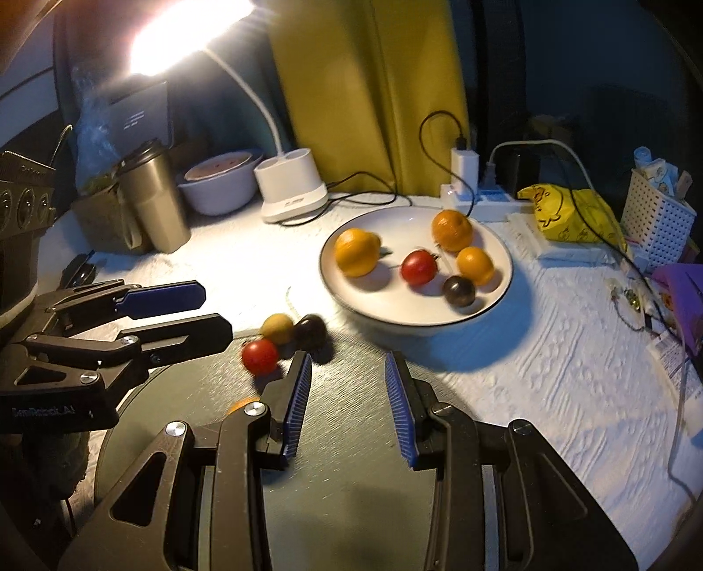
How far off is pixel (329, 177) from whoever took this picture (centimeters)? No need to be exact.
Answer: about 41 cm
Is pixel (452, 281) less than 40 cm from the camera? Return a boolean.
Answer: true
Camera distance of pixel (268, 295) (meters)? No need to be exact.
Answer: about 0.26 m
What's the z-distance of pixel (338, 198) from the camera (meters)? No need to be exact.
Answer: about 0.40 m
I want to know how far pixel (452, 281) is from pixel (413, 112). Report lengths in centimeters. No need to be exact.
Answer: about 25 cm
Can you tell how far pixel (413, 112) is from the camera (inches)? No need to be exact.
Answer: about 12 in
